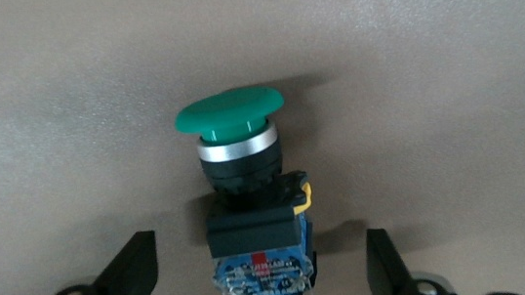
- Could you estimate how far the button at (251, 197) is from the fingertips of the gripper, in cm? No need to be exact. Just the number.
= 4
